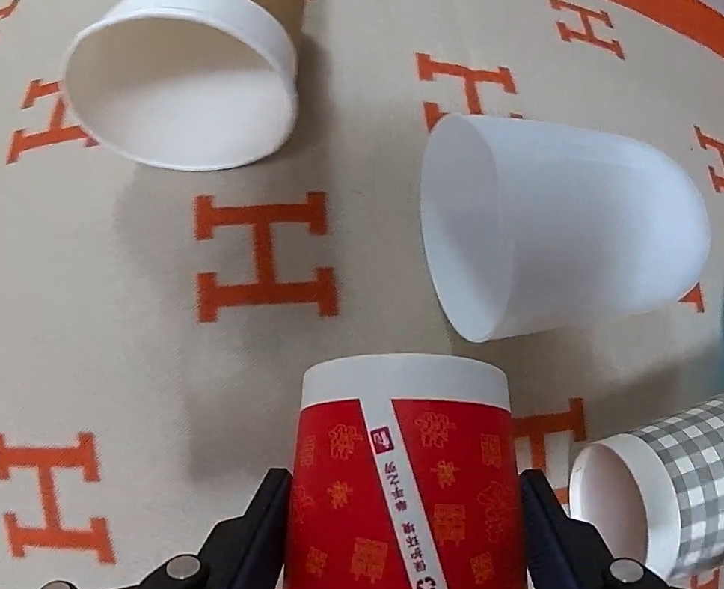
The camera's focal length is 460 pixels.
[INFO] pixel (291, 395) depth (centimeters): 14
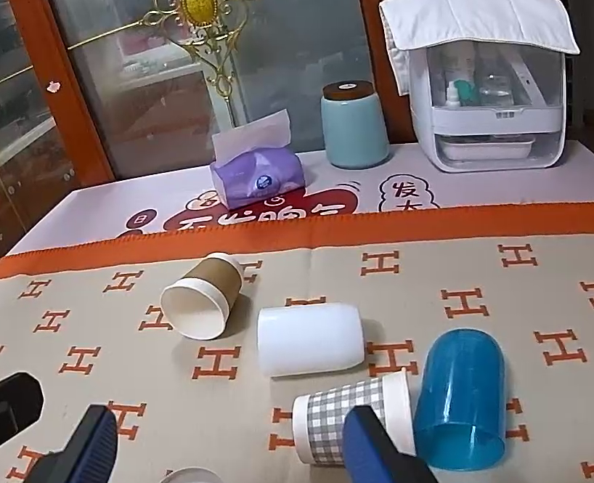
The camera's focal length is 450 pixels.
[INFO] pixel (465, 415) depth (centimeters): 27
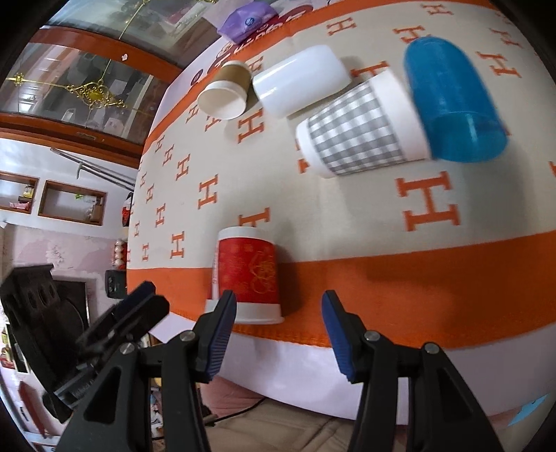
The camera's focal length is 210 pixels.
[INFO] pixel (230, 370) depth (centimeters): 23
